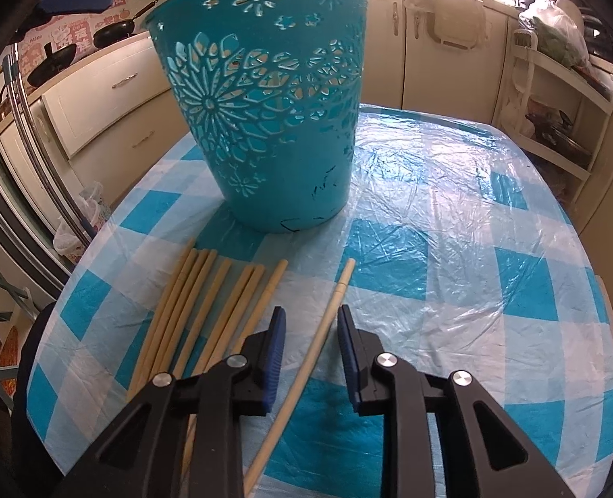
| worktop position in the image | 454,234 |
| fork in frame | False. |
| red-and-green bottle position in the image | Can't see any red-and-green bottle. |
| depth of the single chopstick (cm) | 12 |
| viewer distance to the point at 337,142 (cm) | 13 |
